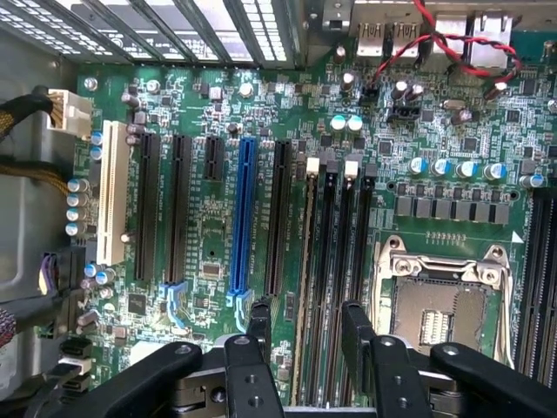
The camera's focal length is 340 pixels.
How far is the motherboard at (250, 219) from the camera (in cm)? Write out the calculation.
Physical span: about 26.9 cm
Opposite edges: (74, 207), (527, 238)
Span in the image = sqrt((527 - 74)^2 + (238 - 207)^2) = 454 px
Distance = focal length * physical span / span in the image = 340 * 26.9 / 454 = 20.1 cm
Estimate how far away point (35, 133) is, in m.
0.199
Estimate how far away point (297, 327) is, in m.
0.203
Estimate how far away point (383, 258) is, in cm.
19.6
